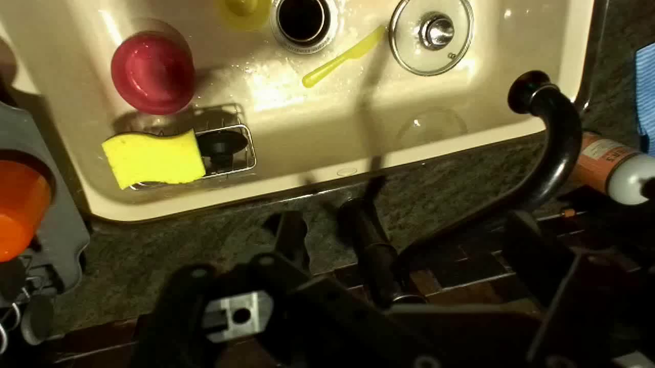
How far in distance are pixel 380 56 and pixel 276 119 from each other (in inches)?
8.59

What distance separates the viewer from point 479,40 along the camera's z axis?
66.9 cm

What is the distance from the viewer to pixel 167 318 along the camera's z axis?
9.0 cm

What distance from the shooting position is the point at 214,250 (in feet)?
1.74

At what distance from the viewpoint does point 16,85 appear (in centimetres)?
42.8

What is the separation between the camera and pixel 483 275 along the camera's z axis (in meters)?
0.58

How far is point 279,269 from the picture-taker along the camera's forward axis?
11.1 centimetres

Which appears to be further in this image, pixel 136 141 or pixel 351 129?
pixel 351 129

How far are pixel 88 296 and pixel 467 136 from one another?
595 millimetres

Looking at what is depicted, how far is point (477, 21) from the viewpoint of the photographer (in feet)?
2.15

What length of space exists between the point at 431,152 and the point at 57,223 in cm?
50.0

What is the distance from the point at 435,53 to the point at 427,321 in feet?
2.17

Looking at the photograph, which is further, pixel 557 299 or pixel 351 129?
pixel 351 129

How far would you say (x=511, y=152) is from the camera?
1.832 ft

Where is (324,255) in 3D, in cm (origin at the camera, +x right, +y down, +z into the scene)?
(-1.0, 10.8, 57.3)

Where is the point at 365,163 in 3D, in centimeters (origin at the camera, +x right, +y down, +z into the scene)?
(5.1, -3.3, 55.1)

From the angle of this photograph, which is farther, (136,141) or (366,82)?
(366,82)

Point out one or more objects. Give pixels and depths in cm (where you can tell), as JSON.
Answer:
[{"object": "red bowl", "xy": [152, 71], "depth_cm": 58.1}, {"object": "black faucet", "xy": [557, 143]}, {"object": "yellow sponge", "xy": [156, 158], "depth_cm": 51.3}, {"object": "yellow cup", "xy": [245, 12]}]
